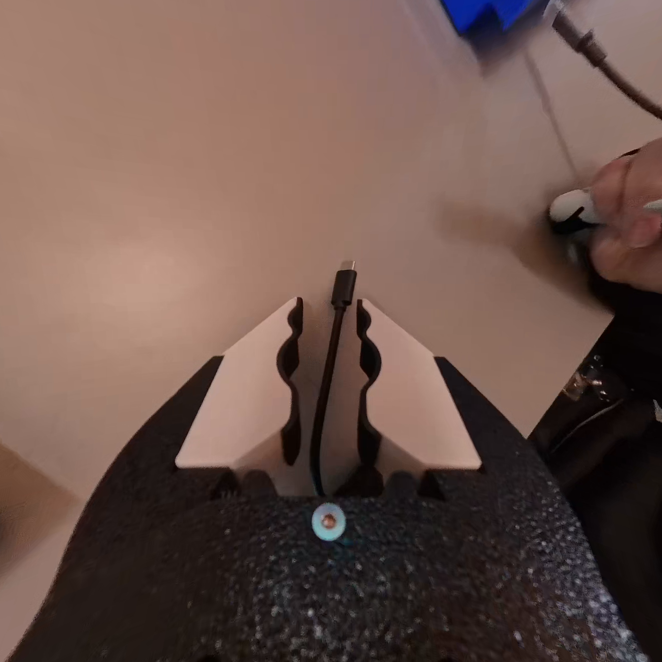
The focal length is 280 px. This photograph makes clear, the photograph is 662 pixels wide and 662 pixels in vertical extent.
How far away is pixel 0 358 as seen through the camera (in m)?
0.128

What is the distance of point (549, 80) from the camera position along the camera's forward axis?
0.196 m

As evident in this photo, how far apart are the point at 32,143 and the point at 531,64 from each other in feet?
0.975

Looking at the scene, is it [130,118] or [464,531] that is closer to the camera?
[464,531]

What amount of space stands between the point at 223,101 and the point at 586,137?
0.259 metres

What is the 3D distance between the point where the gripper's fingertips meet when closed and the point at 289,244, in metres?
0.043

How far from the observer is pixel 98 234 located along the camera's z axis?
13.4 centimetres

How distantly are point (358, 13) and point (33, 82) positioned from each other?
0.167m

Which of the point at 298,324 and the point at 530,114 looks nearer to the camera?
the point at 298,324

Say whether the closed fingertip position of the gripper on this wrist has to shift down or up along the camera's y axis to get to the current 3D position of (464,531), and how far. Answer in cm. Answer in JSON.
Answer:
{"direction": "down", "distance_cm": 5.0}

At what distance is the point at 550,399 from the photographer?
225mm

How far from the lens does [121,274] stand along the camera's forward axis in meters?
0.138

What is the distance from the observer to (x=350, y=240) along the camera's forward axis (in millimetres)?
169

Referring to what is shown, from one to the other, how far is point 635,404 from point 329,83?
0.435m

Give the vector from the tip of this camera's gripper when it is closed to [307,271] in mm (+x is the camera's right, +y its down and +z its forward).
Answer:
(-14, -21, 11)

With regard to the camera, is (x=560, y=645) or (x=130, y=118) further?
(x=130, y=118)

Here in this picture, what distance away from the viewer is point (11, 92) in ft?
0.397

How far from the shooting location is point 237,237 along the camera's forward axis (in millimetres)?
151

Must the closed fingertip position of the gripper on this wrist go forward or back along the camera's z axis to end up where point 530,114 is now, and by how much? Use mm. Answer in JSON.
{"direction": "forward", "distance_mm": 42}

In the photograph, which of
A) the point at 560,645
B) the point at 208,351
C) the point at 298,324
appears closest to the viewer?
the point at 560,645

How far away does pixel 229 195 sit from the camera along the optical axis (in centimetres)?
14.8

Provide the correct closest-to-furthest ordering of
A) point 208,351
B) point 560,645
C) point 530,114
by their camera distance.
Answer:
point 560,645 < point 208,351 < point 530,114

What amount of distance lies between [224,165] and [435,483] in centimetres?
16.8

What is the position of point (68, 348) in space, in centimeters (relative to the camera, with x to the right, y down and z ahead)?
(-12.8, 0.9, 13.5)

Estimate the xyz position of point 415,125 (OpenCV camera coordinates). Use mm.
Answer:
(53, -128, 173)

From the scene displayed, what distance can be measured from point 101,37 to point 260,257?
118 mm

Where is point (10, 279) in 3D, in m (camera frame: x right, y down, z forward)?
(-0.146, -0.023, 0.127)
